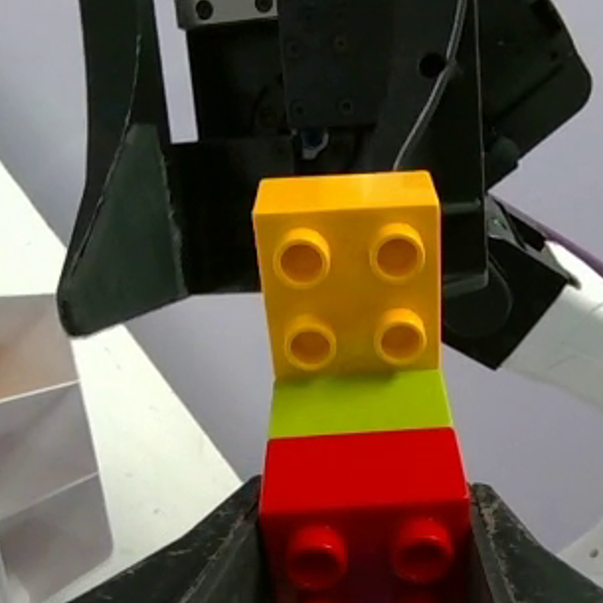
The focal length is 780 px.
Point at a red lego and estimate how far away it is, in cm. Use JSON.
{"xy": [364, 511], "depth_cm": 12.0}
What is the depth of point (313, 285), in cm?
13.2
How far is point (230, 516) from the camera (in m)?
0.12
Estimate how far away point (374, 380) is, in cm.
14.3
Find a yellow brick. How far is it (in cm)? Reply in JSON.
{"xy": [346, 244], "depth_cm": 13.1}
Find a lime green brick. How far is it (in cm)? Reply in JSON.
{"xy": [408, 398], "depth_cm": 13.9}
